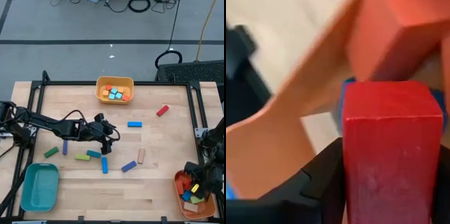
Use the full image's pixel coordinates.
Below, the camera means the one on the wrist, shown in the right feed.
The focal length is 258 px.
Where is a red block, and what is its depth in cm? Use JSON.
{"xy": [391, 149], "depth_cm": 7.8}
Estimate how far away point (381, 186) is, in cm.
8.3
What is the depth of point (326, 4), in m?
0.178
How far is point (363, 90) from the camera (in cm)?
9.1
